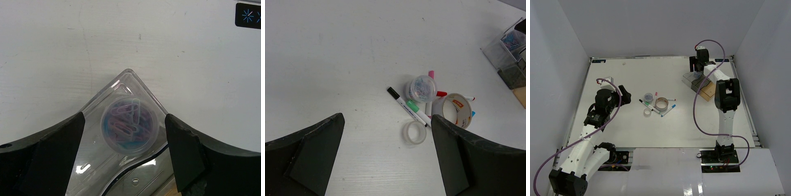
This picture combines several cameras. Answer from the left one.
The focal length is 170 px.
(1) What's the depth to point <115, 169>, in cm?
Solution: ~21.7 cm
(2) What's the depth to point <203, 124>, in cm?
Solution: ~23.6 cm
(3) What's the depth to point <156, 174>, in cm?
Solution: ~22.6 cm
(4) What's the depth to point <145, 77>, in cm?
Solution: ~22.2 cm
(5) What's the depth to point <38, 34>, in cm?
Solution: ~20.0 cm
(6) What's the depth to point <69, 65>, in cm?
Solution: ~20.6 cm
